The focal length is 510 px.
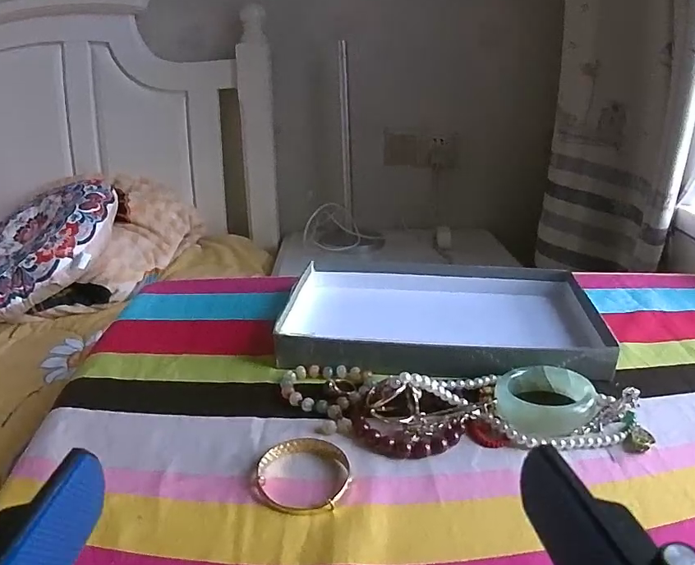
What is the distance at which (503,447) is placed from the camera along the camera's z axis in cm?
32.2

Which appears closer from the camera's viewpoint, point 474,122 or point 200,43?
point 200,43

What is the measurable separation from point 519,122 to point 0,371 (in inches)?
48.08

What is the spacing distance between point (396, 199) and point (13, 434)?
968mm

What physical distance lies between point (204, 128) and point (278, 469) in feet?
3.246

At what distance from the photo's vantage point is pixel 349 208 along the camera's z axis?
45.93 inches

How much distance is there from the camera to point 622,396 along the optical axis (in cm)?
36.1

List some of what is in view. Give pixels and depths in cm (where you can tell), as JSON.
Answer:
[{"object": "jade bangle", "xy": [545, 400]}, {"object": "nightstand", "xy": [398, 248], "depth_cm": 112.4}, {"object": "shallow grey box", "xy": [443, 318], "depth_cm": 49.5}, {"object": "pearl necklace", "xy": [586, 438]}, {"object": "gold bangle", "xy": [305, 478]}, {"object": "patterned cushion", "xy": [40, 248], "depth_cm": 79.4}]

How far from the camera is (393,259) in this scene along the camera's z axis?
3.509 feet

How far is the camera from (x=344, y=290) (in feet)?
1.821

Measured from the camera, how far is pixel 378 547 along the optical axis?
24.9 cm

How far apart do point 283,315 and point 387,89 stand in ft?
2.793

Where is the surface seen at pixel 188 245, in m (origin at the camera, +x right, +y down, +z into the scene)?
(-0.360, -0.088, 1.115)

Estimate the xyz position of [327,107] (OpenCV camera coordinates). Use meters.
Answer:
(-0.043, -0.407, 1.134)

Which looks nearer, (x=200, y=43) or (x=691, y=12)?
(x=691, y=12)

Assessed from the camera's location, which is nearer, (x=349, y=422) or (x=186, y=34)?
(x=349, y=422)

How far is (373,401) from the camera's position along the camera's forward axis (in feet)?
1.176

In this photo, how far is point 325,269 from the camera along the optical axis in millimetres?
562
